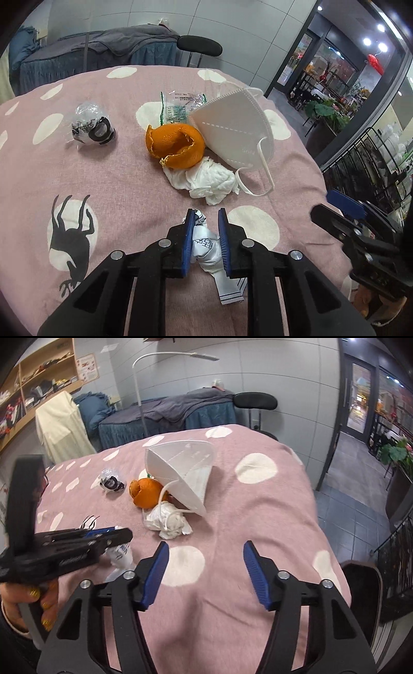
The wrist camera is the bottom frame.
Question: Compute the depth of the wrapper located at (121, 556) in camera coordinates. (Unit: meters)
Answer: I'd estimate 0.161 m.

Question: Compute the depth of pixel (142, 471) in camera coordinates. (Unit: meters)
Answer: I'd estimate 0.313 m.

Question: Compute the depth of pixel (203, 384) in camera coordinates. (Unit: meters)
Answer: I'd estimate 1.138 m.

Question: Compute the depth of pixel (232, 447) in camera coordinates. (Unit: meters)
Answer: I'd estimate 0.291 m.

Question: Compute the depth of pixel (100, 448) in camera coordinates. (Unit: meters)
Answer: I'd estimate 1.746 m.

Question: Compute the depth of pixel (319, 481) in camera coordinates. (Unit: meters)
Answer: I'd estimate 1.065 m.

